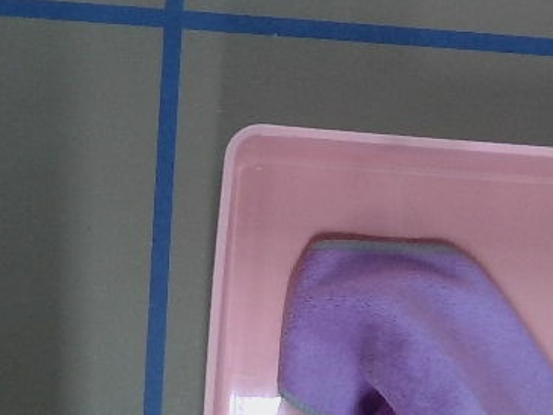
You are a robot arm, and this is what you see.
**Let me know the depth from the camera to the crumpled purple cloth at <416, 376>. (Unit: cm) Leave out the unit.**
33.6

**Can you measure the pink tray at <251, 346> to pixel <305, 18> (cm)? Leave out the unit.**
18.6

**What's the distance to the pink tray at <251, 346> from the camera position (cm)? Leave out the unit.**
39.2

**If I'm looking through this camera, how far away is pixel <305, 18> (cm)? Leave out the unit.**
39.0

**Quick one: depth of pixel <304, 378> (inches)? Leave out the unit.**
15.2

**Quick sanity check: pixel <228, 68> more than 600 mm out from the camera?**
Nope

